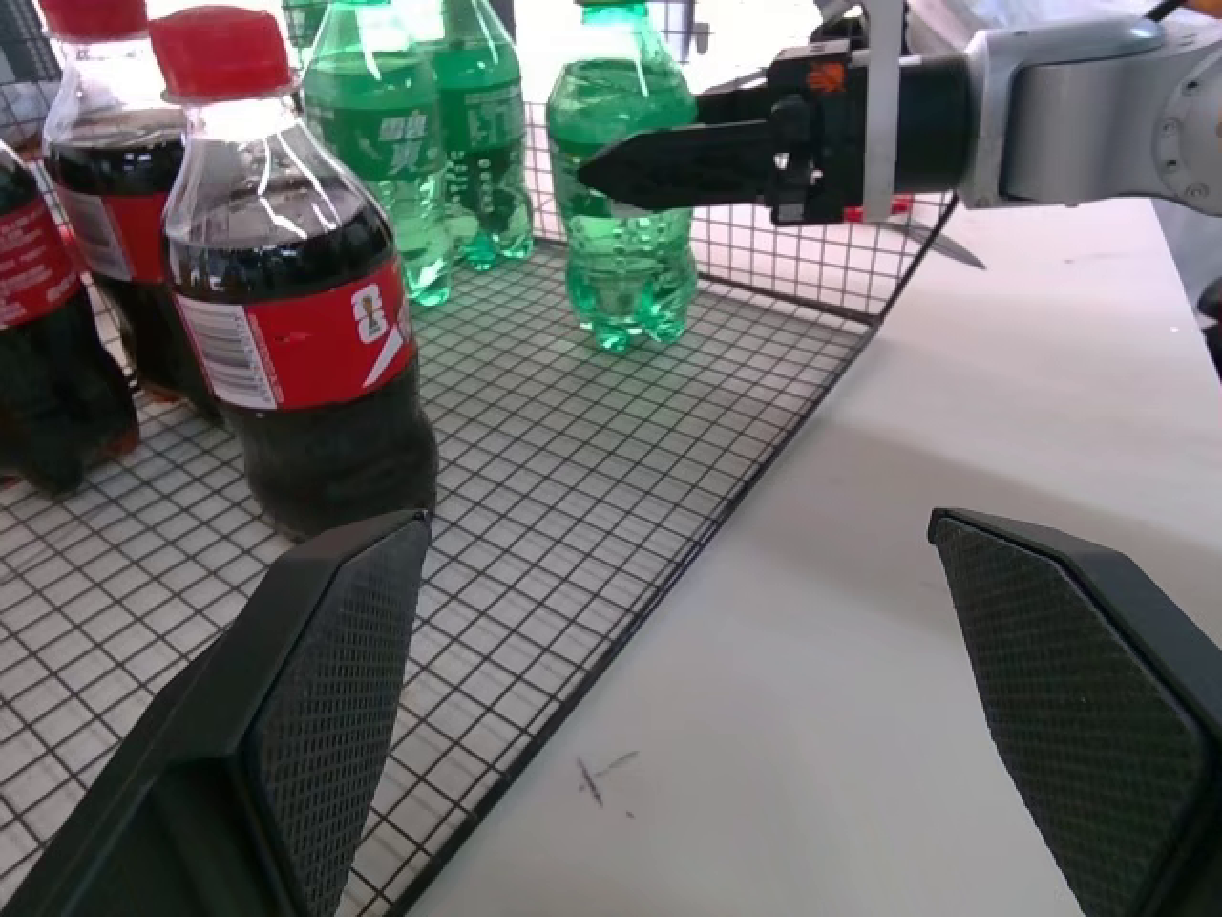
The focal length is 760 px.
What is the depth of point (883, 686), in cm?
21.1
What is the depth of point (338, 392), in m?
0.209
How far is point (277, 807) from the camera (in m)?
0.061
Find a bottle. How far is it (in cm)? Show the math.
Position in the image: (281, 262)
Opposite edges: (174, 289), (392, 240)
Apparent size = sqrt((392 - 174)^2 + (289 - 240)^2) = 223 px
Real size ≈ 5.7 cm
Depth = focal length * real size / apparent size = 760 * 5.7 / 223 = 19.4 cm
